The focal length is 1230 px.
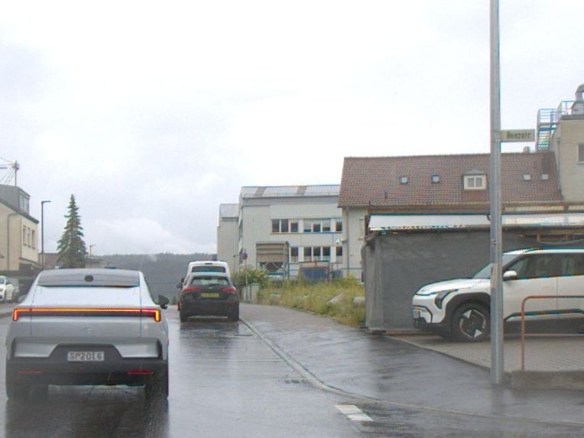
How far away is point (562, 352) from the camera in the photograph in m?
17.8

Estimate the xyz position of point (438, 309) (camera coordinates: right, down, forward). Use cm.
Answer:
(261, 155, 2230)

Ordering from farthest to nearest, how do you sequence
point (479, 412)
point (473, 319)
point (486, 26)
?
point (473, 319) > point (486, 26) > point (479, 412)

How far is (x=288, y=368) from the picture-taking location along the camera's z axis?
1855cm

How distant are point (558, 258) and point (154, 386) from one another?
1059 cm

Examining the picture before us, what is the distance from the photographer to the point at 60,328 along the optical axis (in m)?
13.8

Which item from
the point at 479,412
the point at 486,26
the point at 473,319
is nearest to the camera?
the point at 479,412

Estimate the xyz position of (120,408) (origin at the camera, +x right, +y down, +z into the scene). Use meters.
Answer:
(-1.95, 2.05, 13.89)

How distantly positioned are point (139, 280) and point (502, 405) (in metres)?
4.34

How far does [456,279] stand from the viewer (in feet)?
73.2

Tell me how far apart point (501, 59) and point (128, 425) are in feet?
21.3

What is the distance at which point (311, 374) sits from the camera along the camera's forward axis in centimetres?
1779

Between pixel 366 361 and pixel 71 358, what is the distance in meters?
5.93

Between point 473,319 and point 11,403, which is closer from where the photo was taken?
point 11,403

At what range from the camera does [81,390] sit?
45.1 feet

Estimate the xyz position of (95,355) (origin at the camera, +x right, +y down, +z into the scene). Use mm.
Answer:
(-2225, 1471, 13825)

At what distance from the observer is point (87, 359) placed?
45.4 ft

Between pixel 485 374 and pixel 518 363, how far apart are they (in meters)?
0.50

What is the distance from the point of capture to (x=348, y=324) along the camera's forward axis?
29099 millimetres

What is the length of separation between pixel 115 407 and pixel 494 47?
6.44 meters

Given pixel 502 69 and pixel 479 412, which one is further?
pixel 502 69

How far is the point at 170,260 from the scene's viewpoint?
14115 mm
